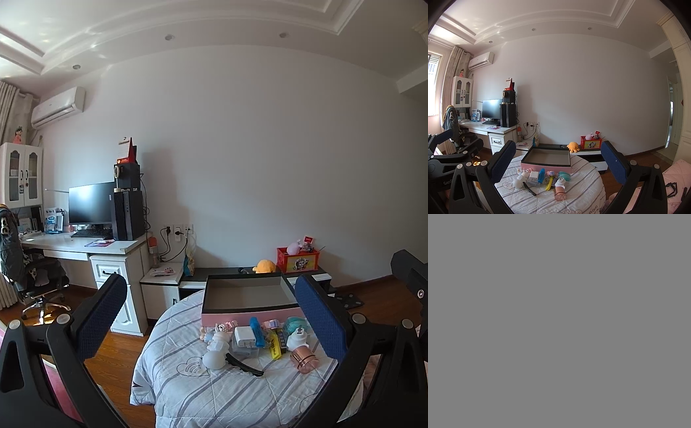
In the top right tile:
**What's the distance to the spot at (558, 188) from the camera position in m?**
0.32 m

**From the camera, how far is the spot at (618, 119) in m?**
1.64 m

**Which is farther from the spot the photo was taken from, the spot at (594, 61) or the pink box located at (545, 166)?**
The spot at (594, 61)

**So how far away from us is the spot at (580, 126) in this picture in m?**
1.69 m

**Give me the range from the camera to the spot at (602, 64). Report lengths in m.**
1.63 m

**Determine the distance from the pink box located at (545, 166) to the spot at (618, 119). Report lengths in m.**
1.67 m

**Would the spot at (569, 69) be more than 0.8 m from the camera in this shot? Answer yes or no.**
Yes

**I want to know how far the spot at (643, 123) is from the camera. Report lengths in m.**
1.60 m

